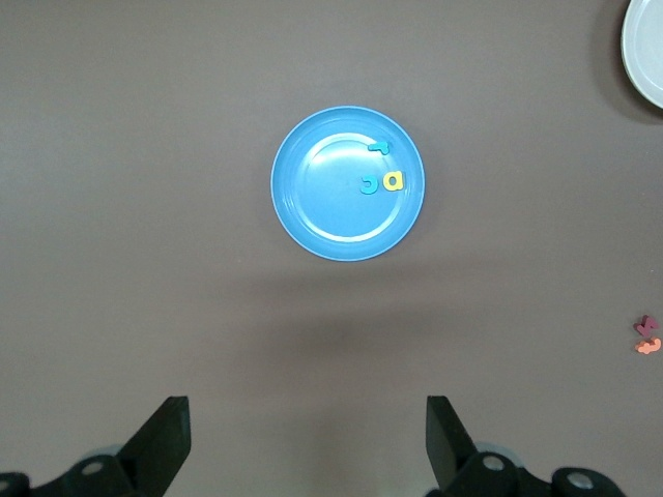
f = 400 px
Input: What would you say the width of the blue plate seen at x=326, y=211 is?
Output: It measures about 20.0 centimeters.
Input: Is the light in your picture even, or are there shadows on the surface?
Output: The light is soft, but there are some shadows on the grey surface.
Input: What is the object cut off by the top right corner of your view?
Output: It looks like part of a round white plate or dish.
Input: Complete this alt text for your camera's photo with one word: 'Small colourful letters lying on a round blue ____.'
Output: Plate
